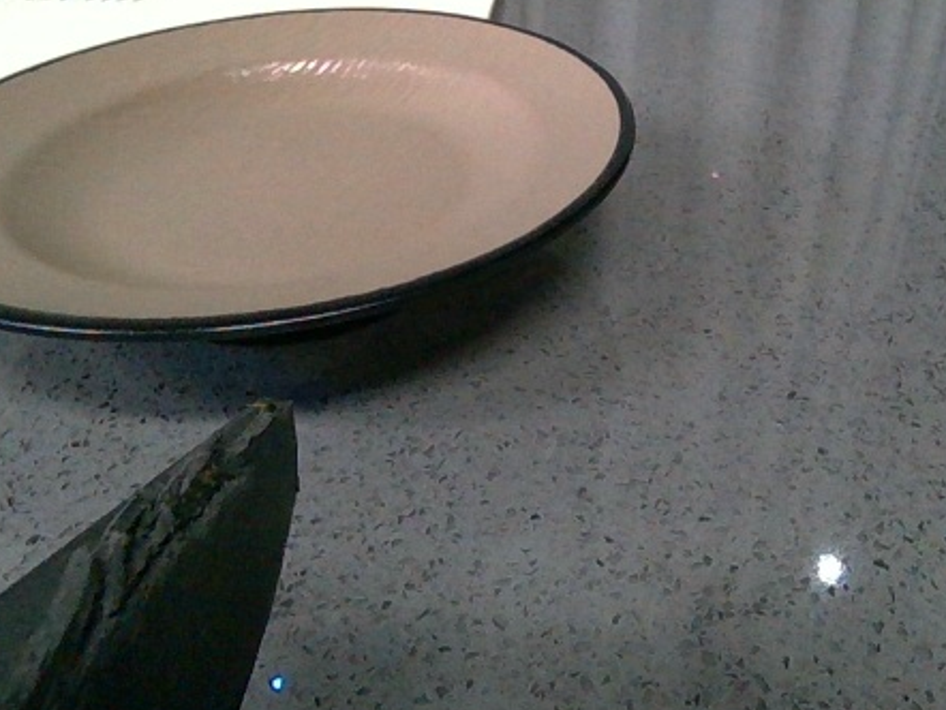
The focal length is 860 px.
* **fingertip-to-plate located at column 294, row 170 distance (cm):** 23.1
